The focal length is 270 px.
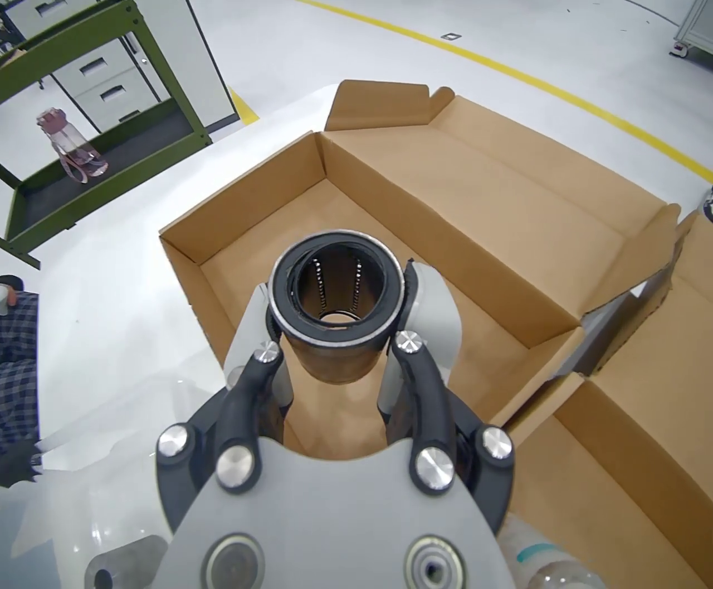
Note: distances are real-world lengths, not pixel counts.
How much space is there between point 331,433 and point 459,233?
197mm

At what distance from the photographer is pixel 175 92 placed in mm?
680

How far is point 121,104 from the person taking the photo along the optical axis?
54.17 inches

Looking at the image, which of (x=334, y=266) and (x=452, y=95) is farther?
(x=452, y=95)

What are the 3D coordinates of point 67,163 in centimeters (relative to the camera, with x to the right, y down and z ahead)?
(-86.4, -36.5, 77.6)

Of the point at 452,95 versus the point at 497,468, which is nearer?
the point at 497,468

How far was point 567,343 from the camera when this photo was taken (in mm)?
160

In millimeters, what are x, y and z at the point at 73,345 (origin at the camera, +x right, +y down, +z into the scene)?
(-339, 82, 316)

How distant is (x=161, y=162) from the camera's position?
74.9 cm

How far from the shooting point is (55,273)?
382 millimetres

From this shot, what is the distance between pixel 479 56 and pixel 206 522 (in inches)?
91.80

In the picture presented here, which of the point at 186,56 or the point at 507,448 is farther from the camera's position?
the point at 186,56

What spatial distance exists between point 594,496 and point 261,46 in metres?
3.127

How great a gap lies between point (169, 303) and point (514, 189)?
42.4cm

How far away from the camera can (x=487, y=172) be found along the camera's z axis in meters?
0.309

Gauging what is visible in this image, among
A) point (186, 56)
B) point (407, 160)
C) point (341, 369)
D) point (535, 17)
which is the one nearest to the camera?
point (341, 369)

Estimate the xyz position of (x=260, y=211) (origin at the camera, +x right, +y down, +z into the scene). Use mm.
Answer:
(-107, -87, 335)

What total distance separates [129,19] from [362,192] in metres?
0.725

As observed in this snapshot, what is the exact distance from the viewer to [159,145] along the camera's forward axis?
2.636ft

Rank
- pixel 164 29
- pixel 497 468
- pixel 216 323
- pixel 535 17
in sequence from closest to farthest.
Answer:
1. pixel 497 468
2. pixel 216 323
3. pixel 164 29
4. pixel 535 17

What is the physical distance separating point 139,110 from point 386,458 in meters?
2.059

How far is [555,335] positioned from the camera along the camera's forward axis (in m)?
0.188

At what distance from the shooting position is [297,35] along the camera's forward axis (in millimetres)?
2203
